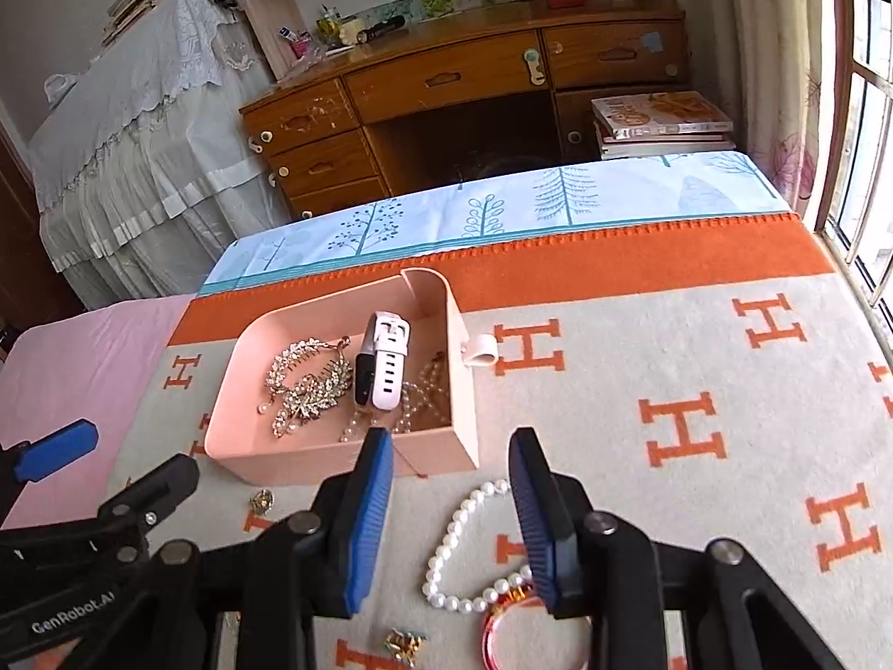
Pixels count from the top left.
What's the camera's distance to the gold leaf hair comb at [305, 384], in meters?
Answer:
0.310 m
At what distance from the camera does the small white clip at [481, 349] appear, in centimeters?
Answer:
25.7 cm
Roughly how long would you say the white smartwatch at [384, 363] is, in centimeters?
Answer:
5.7 cm
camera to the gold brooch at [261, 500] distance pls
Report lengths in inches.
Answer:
10.1 in
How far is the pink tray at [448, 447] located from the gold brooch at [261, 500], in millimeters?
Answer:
142 mm
